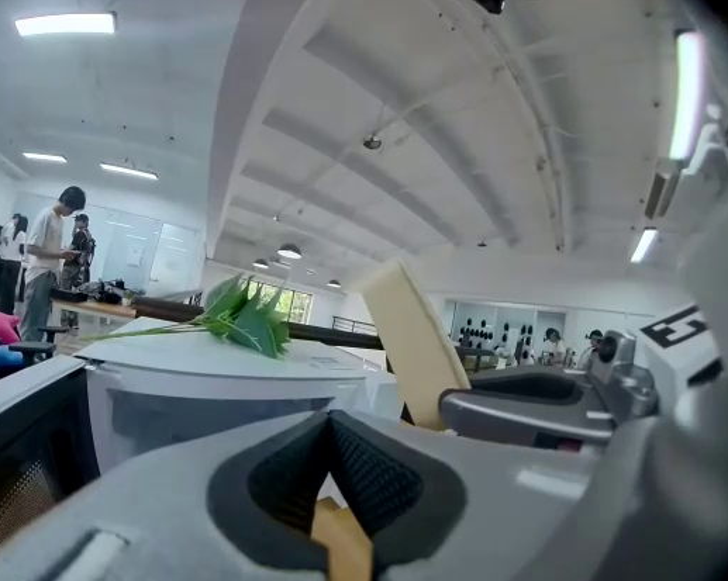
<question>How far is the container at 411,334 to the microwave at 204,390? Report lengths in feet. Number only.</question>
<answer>0.7</answer>
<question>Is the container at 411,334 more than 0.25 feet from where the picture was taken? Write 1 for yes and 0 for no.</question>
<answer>1</answer>
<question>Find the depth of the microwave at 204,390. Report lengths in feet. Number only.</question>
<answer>0.5</answer>
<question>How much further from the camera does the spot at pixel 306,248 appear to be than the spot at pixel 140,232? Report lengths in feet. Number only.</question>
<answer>10.3</answer>
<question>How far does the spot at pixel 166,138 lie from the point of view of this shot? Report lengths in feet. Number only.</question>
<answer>7.4</answer>
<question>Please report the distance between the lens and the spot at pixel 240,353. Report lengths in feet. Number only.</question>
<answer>0.8</answer>
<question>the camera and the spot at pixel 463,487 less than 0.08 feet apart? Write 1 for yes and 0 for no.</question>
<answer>0</answer>
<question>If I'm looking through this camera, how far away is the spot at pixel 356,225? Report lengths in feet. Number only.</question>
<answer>16.1</answer>
